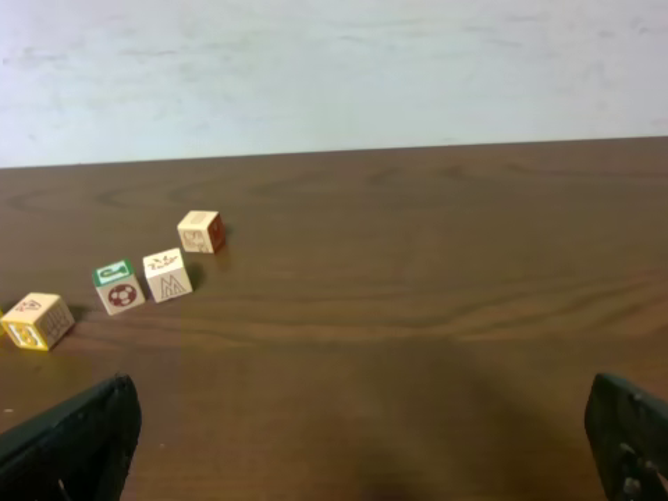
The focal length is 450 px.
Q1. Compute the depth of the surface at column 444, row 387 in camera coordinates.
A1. 0.283 meters, roughly.

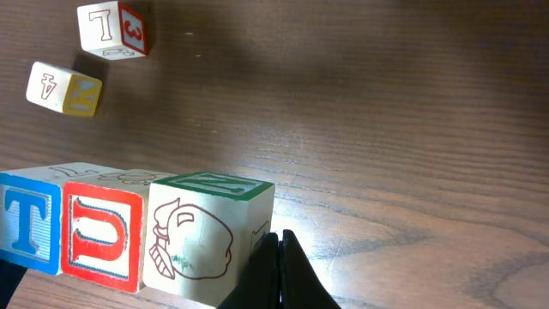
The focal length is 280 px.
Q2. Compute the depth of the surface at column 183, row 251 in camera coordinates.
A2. 0.073 meters, roughly.

